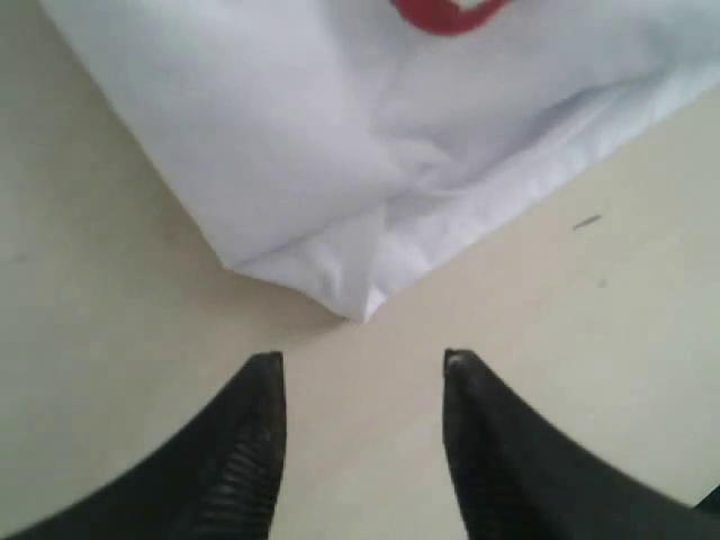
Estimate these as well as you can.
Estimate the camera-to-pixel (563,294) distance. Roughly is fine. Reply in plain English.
Pixel (563,294) is at a depth of 236 millimeters.
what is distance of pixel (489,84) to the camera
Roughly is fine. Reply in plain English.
The depth of pixel (489,84) is 158 millimeters.
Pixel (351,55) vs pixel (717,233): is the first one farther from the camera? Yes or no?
No
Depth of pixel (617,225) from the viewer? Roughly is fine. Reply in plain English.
The depth of pixel (617,225) is 234 millimeters.
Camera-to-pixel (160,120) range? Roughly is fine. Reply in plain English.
From the lens, pixel (160,120) is about 132 millimeters away.
